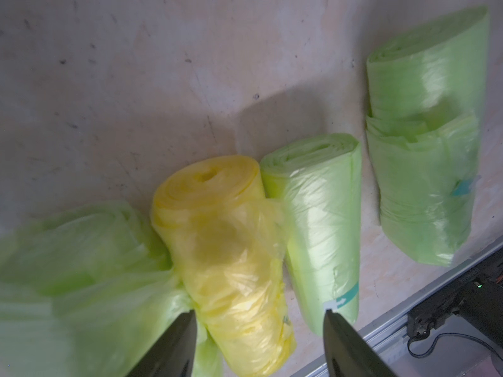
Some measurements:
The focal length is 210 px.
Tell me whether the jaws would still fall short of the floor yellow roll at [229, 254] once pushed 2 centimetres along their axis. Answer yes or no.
no
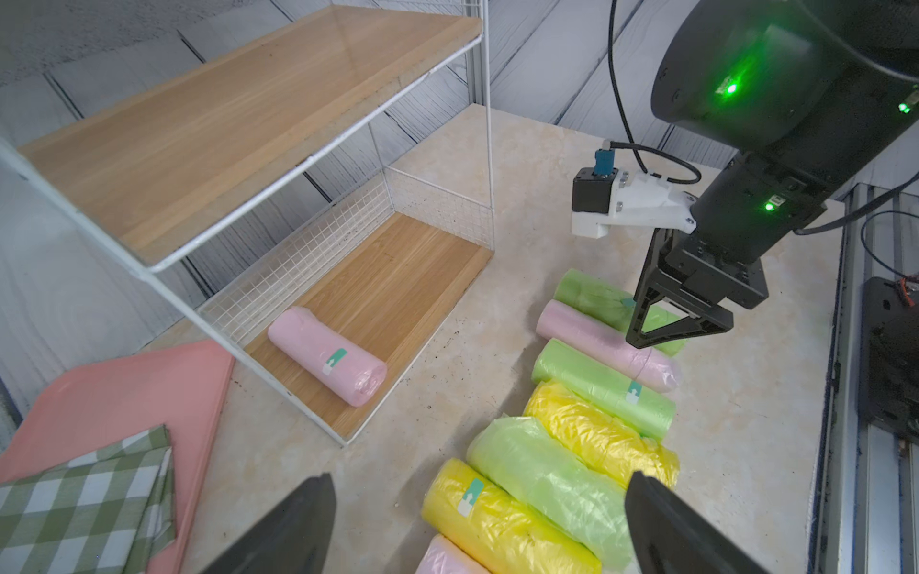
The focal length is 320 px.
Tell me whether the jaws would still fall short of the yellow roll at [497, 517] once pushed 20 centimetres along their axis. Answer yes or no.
no
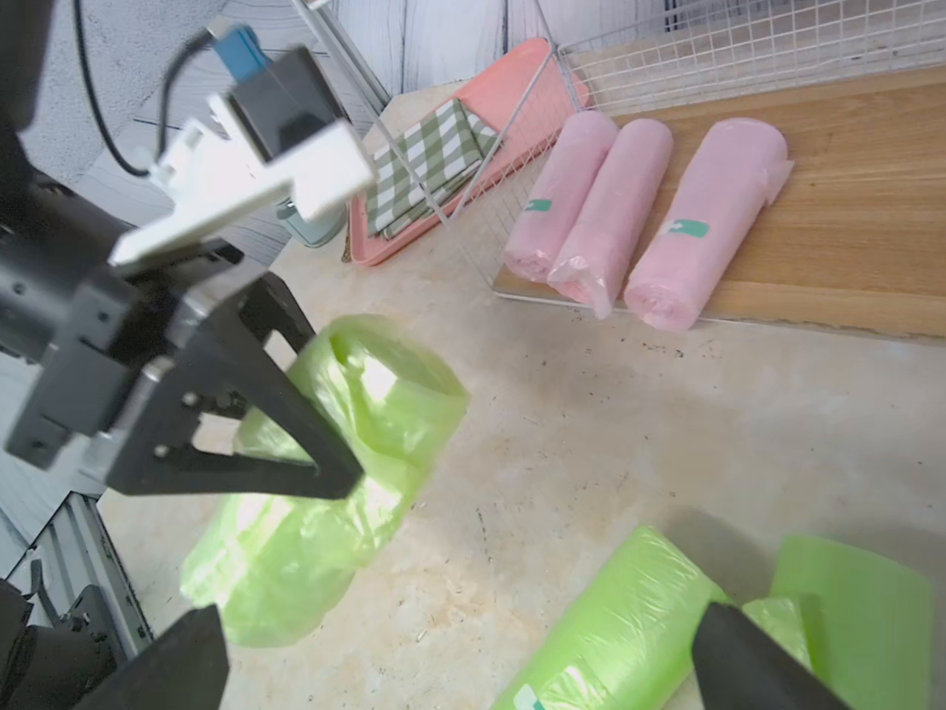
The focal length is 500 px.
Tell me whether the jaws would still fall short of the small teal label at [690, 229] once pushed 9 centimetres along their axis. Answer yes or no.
yes
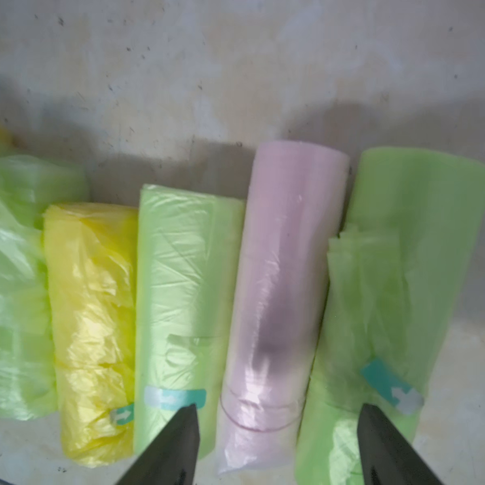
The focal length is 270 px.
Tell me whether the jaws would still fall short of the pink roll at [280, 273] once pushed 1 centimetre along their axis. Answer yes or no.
yes
